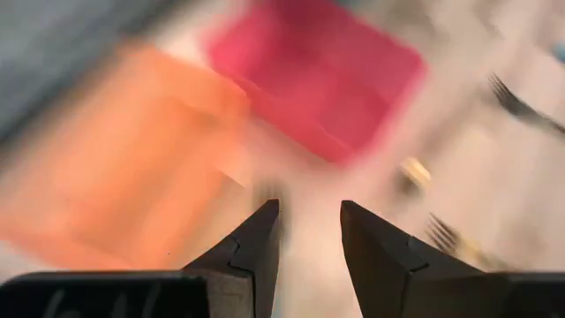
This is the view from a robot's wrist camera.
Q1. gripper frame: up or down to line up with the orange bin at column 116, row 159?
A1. down

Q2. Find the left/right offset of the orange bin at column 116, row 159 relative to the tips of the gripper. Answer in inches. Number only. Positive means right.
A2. -6.7

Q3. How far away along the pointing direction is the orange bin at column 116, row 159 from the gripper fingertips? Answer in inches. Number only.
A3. 6.2

